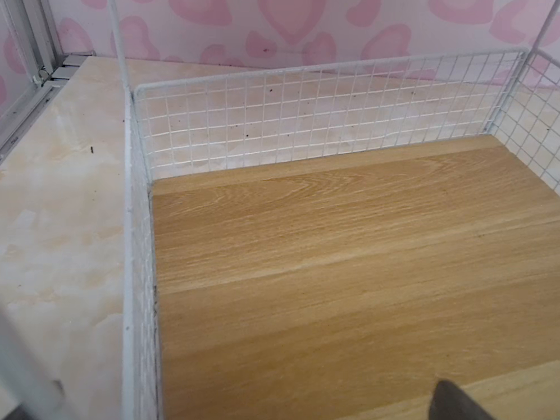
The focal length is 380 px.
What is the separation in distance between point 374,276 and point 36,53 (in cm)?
43.3

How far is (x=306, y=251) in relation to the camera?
23.6 cm

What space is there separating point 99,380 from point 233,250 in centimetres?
9.6

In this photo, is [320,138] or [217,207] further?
[320,138]

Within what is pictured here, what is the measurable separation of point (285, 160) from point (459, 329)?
16.2 centimetres

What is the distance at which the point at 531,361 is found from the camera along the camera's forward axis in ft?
0.68

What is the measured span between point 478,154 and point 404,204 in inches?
3.62

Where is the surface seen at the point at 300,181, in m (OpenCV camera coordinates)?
(0.013, -0.020, 0.277)

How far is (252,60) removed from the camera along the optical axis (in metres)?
0.45

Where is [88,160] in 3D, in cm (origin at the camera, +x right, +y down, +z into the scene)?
(-15.5, -3.8, 28.8)

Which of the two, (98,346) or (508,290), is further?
(508,290)

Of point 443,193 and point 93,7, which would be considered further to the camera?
point 93,7

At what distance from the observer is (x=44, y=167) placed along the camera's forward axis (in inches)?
10.99

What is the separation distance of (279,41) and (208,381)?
1.190ft

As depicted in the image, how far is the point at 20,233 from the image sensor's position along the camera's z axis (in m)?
0.24

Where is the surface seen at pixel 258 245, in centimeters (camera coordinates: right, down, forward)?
(-1.5, 2.0, 23.6)

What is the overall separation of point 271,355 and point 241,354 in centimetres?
1.5

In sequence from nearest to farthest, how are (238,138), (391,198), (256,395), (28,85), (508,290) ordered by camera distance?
(256,395) < (508,290) < (391,198) < (238,138) < (28,85)

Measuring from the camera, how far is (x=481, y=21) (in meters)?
0.42

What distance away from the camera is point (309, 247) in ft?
0.78

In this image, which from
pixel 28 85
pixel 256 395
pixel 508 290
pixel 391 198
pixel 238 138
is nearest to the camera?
pixel 256 395

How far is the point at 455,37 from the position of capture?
0.43 m

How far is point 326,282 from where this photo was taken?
0.22 meters
